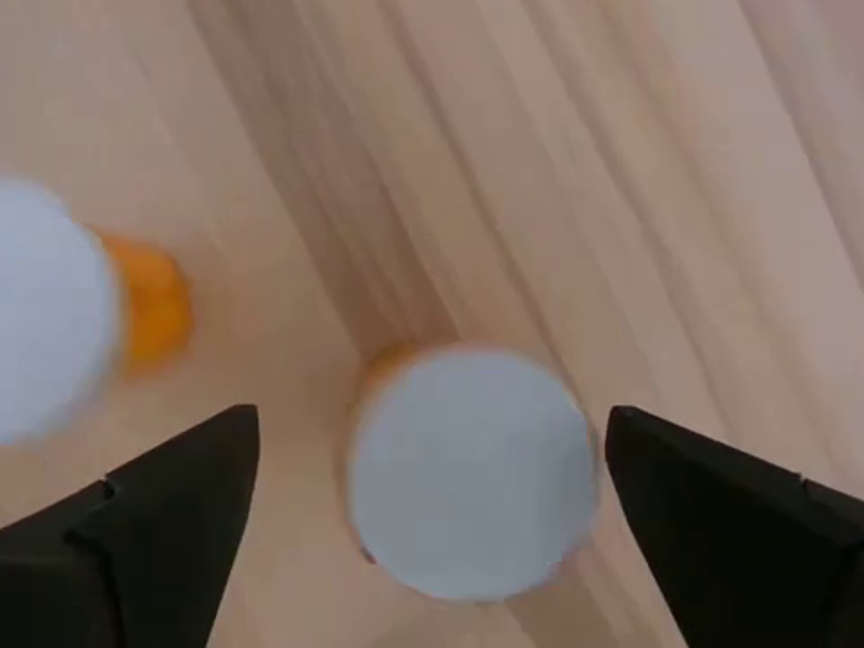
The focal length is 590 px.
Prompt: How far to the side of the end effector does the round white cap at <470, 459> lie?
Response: 0.2 inches to the right

